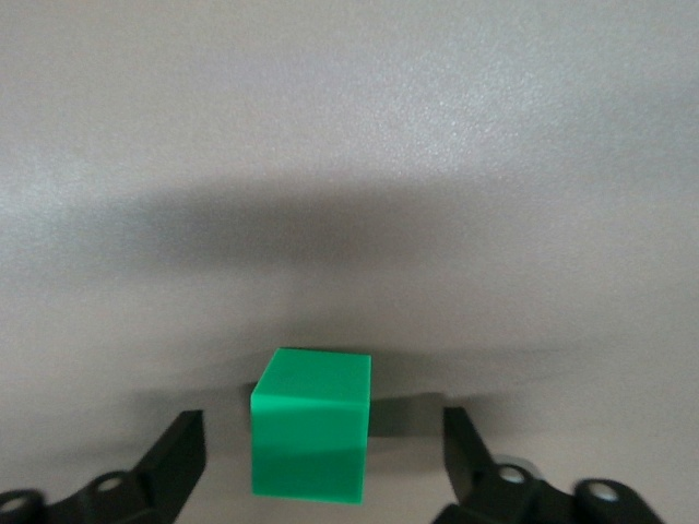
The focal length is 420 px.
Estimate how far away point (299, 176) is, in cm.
14.0
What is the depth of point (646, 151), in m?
0.133
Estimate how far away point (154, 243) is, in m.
0.148
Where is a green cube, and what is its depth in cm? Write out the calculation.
Position in the image: (309, 403)
Edges: (302, 498), (315, 350)
Size in pixels = √((315 − 302)² + (498 − 350)²) = 149 px
Real size ≈ 4.7 cm
Distance = focal length × real size ÷ size in pixels = 420 × 4.7 ÷ 149 = 13.2 cm
